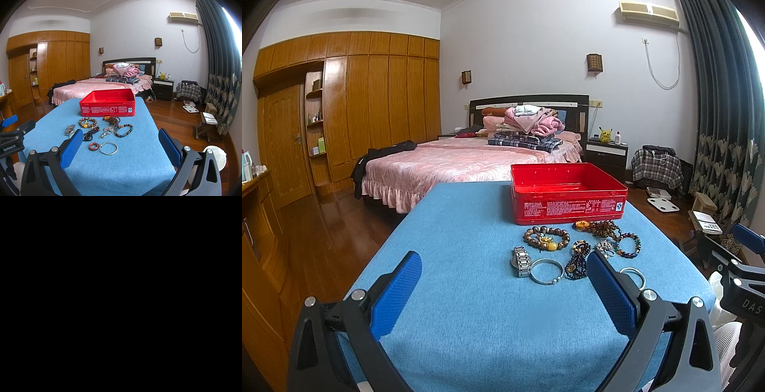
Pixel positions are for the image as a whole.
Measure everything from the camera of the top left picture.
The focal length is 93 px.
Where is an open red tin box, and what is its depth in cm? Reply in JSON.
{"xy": [108, 104], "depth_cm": 37.1}
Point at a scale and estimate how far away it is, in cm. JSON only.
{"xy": [190, 108], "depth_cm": 147.7}
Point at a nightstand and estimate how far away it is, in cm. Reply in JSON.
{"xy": [163, 87], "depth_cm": 193.4}
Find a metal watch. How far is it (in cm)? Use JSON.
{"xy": [70, 129], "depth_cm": 28.1}
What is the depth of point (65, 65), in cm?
276.7
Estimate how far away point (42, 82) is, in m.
2.178
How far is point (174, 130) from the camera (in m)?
0.993
